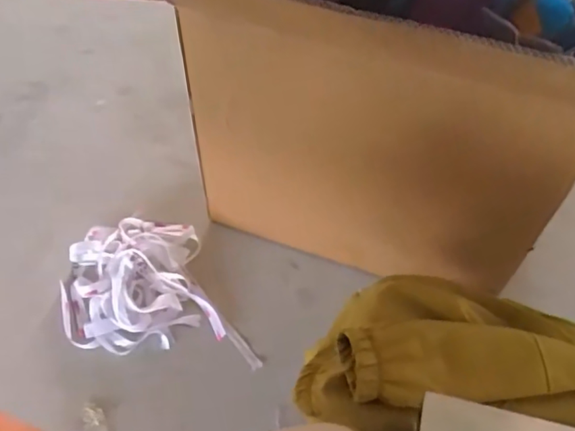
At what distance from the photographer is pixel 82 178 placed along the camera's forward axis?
1.221m

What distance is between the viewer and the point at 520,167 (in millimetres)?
759

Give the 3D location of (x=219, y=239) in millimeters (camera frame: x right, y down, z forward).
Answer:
(-143, 51, 1147)

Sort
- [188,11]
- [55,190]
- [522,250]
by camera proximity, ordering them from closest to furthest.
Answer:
[188,11] < [522,250] < [55,190]

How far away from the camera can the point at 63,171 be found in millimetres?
1225

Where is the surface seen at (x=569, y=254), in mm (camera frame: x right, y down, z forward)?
(608, 84, 1169)

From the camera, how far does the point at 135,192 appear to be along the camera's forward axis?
1.225 m

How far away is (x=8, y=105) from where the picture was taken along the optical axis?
1.310m

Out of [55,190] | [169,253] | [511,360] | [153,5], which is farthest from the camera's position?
[153,5]

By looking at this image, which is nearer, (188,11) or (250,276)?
(188,11)

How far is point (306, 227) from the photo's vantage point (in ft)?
3.552

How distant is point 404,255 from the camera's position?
3.335 feet

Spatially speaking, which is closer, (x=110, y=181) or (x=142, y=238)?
(x=142, y=238)

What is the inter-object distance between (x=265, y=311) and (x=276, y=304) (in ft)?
0.081

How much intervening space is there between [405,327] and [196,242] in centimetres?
62.1

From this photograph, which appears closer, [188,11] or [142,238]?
[188,11]

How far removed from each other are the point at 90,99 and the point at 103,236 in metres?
0.459

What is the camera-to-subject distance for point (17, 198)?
3.949 ft

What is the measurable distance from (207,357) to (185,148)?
498mm

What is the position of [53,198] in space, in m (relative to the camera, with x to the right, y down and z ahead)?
(-0.519, -0.037, 1.203)

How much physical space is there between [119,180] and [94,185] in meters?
0.055

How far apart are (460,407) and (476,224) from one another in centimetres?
46.2

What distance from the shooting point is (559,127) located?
666 millimetres
